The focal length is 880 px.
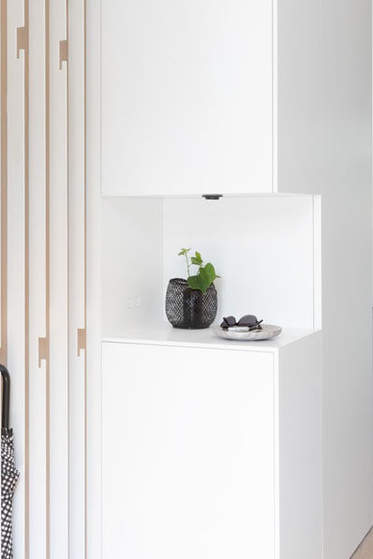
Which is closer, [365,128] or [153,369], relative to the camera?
[153,369]

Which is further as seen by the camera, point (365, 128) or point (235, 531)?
point (365, 128)

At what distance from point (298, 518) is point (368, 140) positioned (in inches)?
62.4

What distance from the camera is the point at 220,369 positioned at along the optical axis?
8.84ft

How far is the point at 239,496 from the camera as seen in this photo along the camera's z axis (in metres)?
2.70

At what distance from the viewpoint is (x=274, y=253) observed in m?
3.07

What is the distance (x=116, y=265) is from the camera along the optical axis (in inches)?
115

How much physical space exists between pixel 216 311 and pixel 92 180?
659 millimetres

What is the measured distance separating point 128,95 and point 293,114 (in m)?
0.53

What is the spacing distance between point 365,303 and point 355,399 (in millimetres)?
386

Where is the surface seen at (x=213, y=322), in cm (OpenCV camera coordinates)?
(9, 15, 312)

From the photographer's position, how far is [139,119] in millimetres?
2773

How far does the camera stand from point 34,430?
8.60ft

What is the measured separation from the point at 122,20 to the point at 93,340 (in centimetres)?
105

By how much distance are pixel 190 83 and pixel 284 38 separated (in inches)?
12.4

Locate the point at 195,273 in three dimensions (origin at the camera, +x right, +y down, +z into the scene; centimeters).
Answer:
(3, -2, 320)

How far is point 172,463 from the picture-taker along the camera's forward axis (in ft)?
9.19

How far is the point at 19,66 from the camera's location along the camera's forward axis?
2.46m

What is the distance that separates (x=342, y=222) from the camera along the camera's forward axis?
3255 millimetres

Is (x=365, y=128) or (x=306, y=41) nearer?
(x=306, y=41)

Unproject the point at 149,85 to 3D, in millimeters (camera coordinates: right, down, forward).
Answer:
(-117, -618, 2749)
